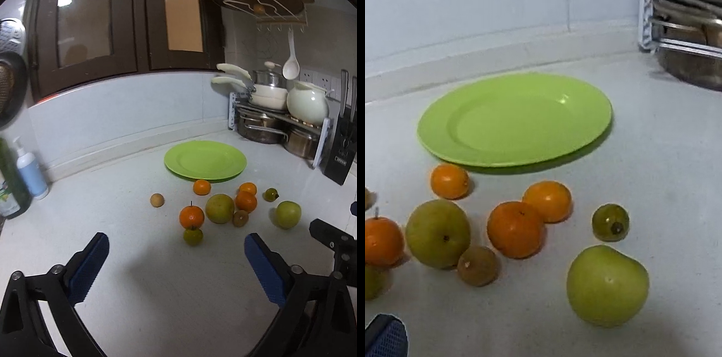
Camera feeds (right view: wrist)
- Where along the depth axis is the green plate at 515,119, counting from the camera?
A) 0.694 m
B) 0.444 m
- B
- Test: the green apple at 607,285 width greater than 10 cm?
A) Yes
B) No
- B
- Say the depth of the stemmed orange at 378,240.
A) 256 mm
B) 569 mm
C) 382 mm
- A
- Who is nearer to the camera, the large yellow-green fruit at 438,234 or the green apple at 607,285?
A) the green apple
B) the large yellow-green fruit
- A
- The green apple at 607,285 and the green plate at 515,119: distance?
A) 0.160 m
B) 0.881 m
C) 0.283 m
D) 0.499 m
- C
